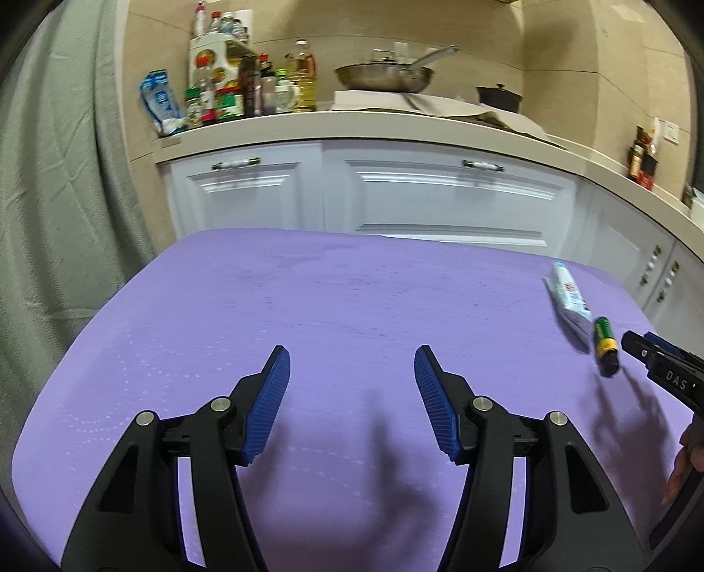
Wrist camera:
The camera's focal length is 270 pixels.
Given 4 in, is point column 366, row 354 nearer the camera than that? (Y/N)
N
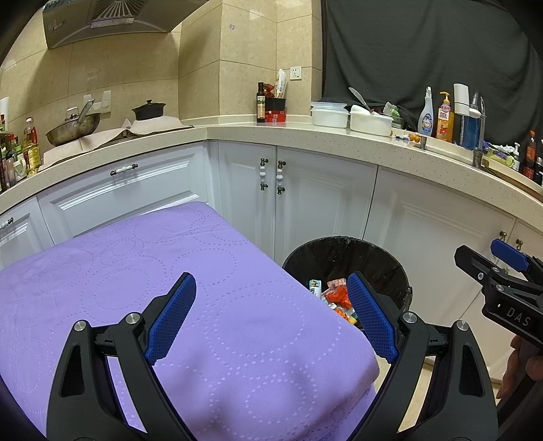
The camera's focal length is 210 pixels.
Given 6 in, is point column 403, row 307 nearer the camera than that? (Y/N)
N
